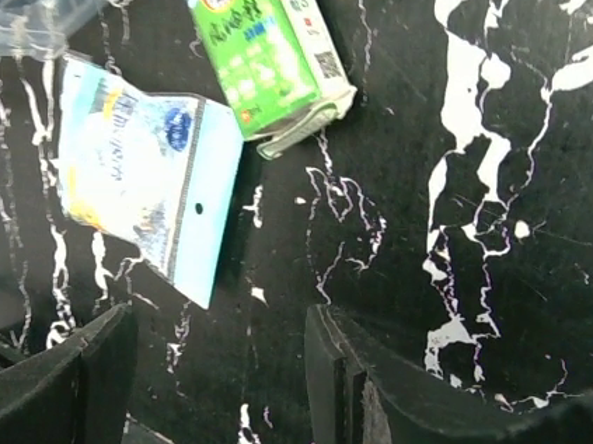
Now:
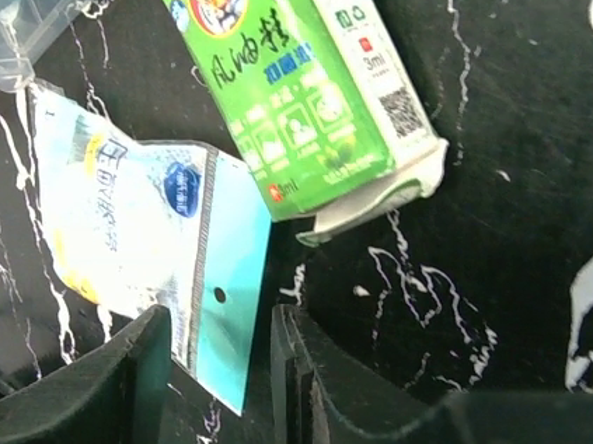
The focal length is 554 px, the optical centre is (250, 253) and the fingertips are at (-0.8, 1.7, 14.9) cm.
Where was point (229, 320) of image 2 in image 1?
[204, 228]
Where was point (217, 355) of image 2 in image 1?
[193, 260]
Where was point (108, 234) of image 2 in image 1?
[115, 167]
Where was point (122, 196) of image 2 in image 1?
[130, 136]
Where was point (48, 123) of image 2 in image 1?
[74, 83]
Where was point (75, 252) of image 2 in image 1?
[84, 185]
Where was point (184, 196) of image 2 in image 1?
[178, 134]
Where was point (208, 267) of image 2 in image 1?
[191, 189]
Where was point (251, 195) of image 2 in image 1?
[228, 129]
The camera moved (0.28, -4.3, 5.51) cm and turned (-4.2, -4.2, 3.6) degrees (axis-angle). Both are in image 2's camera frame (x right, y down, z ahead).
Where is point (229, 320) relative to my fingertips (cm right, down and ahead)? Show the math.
Same point in image 1: (204, 228)
Lens distortion: small
Corrected for the turn = (204, 228) rotated by (4.2, 4.2, -3.6) degrees = (242, 189)
Shift in y = 189 - 320 = -131 px
Pixels from centre = 189 - 253 = -64 px
Depth = (focal length × move down - pixels from centre × move ahead) / shift = (554 × (-4.3) - (-64) × 5.51) / (-131) = (-2382.2 - (-352.64)) / (-131) = -2029.56 / (-131) = 15.5 cm
Right of the camera = (x - centre x) × depth / focal length = (229 - 250) × 15.5 / 554 = -0.6 cm
Down from the camera = (y - centre y) × depth / focal length = (320 - 253) × 15.5 / 554 = 1.9 cm
From the fingertips = (right, down, depth) - fingertips = (-0.6, 1.9, 15.5) - (-0.8, 1.7, 14.9) = (0.2, 0.2, 0.6) cm
Between the fingers? yes
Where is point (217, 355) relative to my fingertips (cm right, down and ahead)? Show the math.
Same point in image 1: (193, 260)
Lens distortion: small
Corrected for the turn = (193, 260) rotated by (4.2, 4.2, -3.6) degrees = (233, 222)
Shift in y = 222 - 355 = -133 px
Pixels from centre = 222 - 253 = -31 px
Depth = (focal length × move down - pixels from centre × move ahead) / shift = (554 × (-4.3) - (-31) × 5.51) / (-133) = (-2382.2 - (-170.81)) / (-133) = -2211.39 / (-133) = 16.6 cm
Right of the camera = (x - centre x) × depth / focal length = (217 - 250) × 16.6 / 554 = -1.0 cm
Down from the camera = (y - centre y) × depth / focal length = (355 - 253) × 16.6 / 554 = 3.1 cm
From the fingertips = (right, down, depth) - fingertips = (-1.0, 3.1, 16.6) - (-0.8, 1.7, 14.9) = (-0.2, 1.4, 1.7) cm
Between the fingers? no
